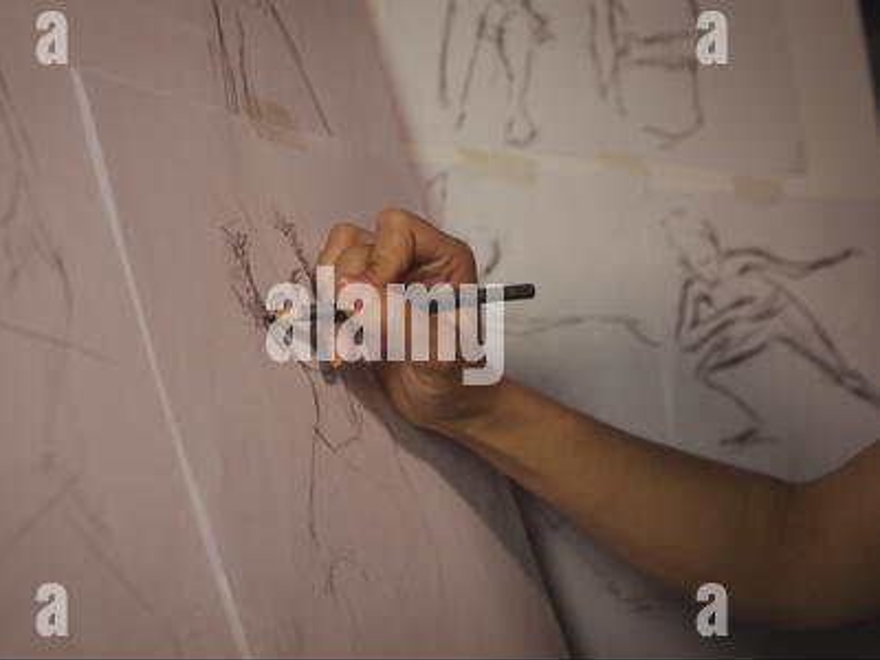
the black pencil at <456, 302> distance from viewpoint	0.618 m
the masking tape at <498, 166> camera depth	0.813 m
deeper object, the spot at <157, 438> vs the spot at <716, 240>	the spot at <716, 240>
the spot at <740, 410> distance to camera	0.799 m
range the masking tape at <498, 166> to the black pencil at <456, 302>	0.220 m
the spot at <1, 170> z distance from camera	0.467 m
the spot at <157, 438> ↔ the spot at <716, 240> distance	0.453 m
